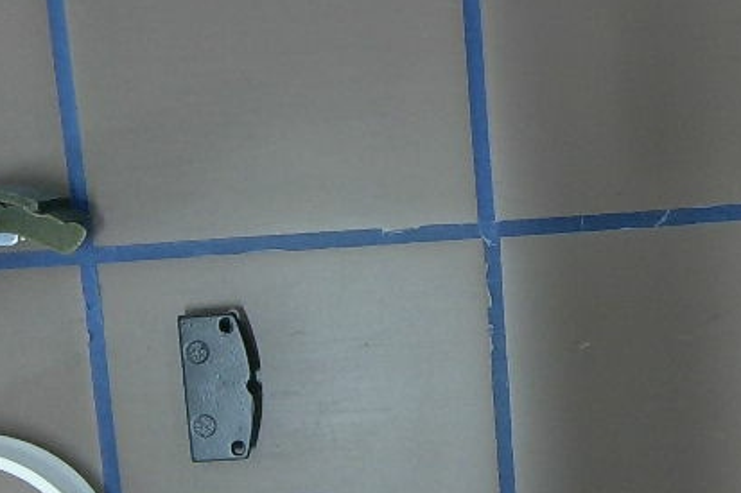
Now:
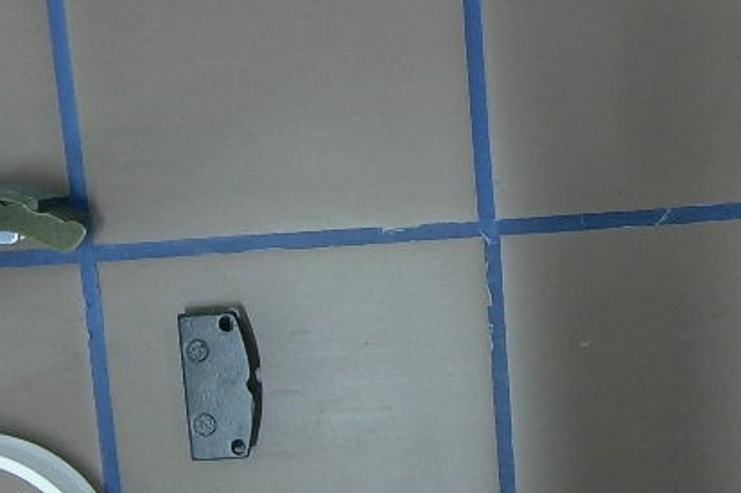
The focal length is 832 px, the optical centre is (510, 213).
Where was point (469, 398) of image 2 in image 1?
[468, 400]
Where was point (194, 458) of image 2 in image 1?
[194, 459]
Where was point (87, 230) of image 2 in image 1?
[87, 231]
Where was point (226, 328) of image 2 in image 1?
[226, 330]
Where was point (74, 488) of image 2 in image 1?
[74, 489]
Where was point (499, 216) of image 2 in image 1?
[499, 217]
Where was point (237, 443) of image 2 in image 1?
[237, 444]
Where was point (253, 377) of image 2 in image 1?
[253, 378]
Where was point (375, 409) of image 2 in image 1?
[375, 410]
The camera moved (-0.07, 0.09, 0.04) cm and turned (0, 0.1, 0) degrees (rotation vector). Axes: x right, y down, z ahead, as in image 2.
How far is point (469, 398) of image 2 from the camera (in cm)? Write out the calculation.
In image 1: (468, 400)
Lens distortion: small
Corrected for the turn = (468, 400) rotated by (0, -0.1, 0) degrees = (467, 400)
Shift in x = 467 - 469 = -2 px, too small to triangulate
Estimated depth ≈ 50.5 cm
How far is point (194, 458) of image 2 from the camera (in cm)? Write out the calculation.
In image 1: (194, 459)
Lens distortion: small
Corrected for the turn = (194, 459) rotated by (0, -0.1, 0) degrees = (192, 459)
Shift in x = 192 - 194 = -2 px, too small to triangulate
Estimated depth ≈ 49.8 cm
